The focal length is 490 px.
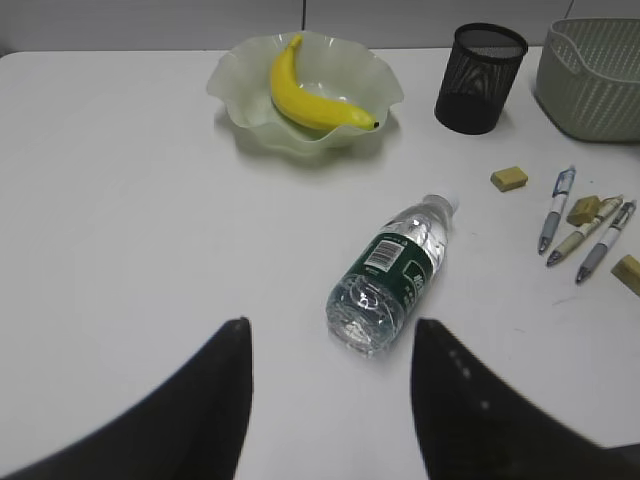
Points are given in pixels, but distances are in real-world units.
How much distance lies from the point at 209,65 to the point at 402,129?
0.267 m

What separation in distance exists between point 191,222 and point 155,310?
96mm

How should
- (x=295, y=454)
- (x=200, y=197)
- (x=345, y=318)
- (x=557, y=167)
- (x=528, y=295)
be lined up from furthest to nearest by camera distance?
(x=557, y=167) → (x=200, y=197) → (x=528, y=295) → (x=345, y=318) → (x=295, y=454)

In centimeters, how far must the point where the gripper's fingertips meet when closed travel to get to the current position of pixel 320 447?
24.3

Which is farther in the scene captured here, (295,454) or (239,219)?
(239,219)

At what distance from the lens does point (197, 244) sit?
1.454ft

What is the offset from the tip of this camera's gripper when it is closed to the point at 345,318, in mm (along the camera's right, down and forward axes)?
(16, 38, 252)

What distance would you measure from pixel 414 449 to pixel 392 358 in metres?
0.067

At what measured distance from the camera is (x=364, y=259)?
38.5 centimetres

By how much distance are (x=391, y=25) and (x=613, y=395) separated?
528 millimetres

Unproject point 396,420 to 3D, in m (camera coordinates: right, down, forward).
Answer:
(0.054, 0.141, 0.349)

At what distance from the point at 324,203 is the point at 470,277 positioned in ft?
0.508

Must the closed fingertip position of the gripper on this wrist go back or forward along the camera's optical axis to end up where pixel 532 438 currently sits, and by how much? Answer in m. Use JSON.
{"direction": "back", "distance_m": 0.049}

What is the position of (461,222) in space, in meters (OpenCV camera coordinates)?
(0.139, 0.001, 0.487)

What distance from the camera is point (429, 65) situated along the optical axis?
688 millimetres

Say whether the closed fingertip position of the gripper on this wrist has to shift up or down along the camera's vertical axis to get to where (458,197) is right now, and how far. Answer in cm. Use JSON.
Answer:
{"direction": "up", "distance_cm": 5.8}

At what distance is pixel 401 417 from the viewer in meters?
0.351

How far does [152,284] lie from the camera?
411 millimetres

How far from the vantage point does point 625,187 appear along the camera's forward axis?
540 mm

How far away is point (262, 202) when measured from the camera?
0.485 metres

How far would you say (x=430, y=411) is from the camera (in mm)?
102

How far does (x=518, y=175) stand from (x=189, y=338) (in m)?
0.371

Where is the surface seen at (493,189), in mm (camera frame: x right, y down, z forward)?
(183, -33, 523)

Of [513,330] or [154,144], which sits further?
[154,144]

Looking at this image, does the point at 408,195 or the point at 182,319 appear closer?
the point at 182,319

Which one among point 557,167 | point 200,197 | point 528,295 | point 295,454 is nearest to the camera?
point 295,454

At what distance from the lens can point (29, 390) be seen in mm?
345
